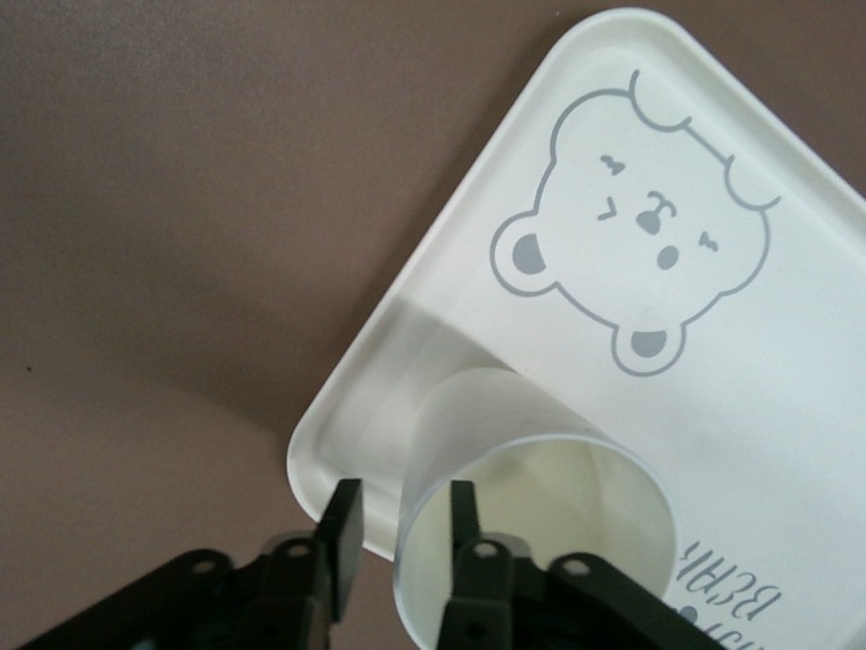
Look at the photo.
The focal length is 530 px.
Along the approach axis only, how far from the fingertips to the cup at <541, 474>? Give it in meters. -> 0.046m
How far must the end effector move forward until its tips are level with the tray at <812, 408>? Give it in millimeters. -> 67mm
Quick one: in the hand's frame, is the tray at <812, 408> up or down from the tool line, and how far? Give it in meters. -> 0.022m up
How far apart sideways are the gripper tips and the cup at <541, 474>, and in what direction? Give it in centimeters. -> 5.2cm right
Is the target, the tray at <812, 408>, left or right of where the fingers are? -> right
